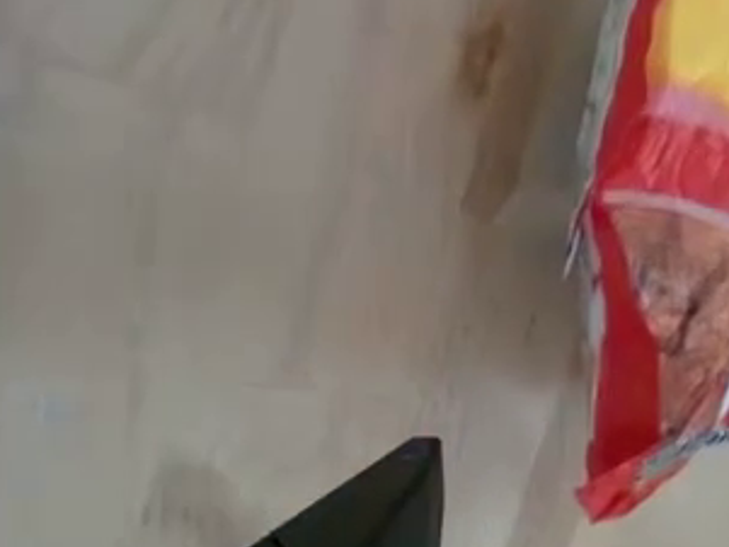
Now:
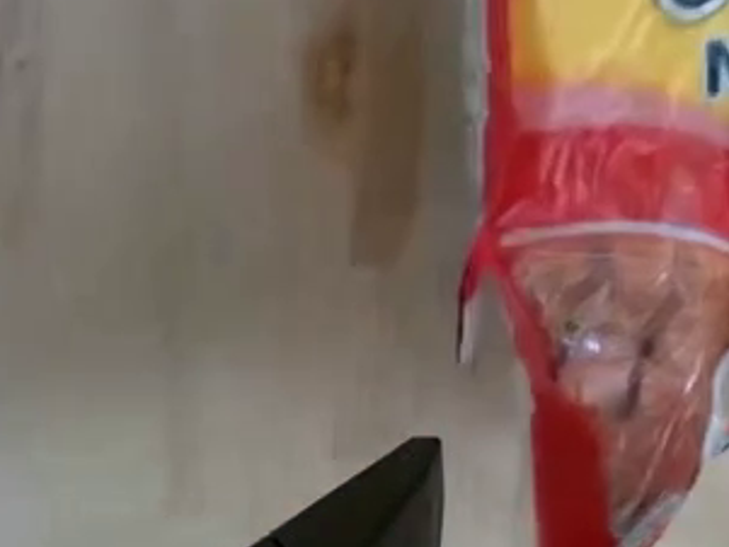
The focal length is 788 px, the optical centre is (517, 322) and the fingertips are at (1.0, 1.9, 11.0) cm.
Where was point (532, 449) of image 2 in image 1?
[599, 358]
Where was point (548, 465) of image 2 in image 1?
[611, 374]
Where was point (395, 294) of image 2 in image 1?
[484, 248]
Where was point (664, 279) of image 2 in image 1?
[716, 257]
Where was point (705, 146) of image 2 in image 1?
out of view
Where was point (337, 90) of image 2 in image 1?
[481, 72]
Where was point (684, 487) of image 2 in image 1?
[703, 429]
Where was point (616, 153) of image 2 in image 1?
[698, 149]
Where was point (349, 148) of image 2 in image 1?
[479, 123]
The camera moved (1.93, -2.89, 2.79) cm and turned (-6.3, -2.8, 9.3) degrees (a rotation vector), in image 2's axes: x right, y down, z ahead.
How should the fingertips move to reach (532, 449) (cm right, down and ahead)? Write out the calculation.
Same point in image 1: (599, 358)
Lens distortion: small
Without the rotation = (599, 358) rotated by (6.3, 2.8, -9.3) degrees = (636, 255)
Shift in y = 255 - 449 = -194 px
Pixels from centre = 255 - 322 = -67 px
Depth = (focal length · move down - pixels from centre · move ahead) / shift = (788 · (-2.89) - (-67) · 2.79) / (-194) = (-2277.32 - (-186.93)) / (-194) = -2090.39 / (-194) = 10.8 cm
Right of the camera = (x - centre x) · depth / focal length = (532 - 517) · 10.8 / 788 = 0.2 cm
Down from the camera = (y - centre y) · depth / focal length = (449 - 322) · 10.8 / 788 = 1.7 cm
From the fingertips = (right, down, depth) - fingertips = (0.2, 1.7, 10.8) - (1.0, 1.9, 11.0) = (-0.8, -0.2, -0.2) cm
Would the fingertips close on that exact spot? yes
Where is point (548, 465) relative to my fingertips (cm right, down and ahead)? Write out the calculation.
Same point in image 1: (611, 374)
Lens distortion: small
Without the rotation = (611, 374) rotated by (6.3, 2.8, -9.3) degrees = (650, 269)
Shift in y = 269 - 465 = -196 px
Pixels from centre = 269 - 322 = -53 px
Depth = (focal length · move down - pixels from centre · move ahead) / shift = (788 · (-2.89) - (-53) · 2.79) / (-196) = (-2277.32 - (-147.87)) / (-196) = -2129.45 / (-196) = 10.9 cm
Right of the camera = (x - centre x) · depth / focal length = (548 - 517) · 10.9 / 788 = 0.4 cm
Down from the camera = (y - centre y) · depth / focal length = (465 - 322) · 10.9 / 788 = 2.0 cm
From the fingertips = (right, down, depth) - fingertips = (0.4, 2.0, 10.9) - (1.0, 1.9, 11.0) = (-0.6, 0.1, -0.1) cm
Would the fingertips close on that exact spot? yes
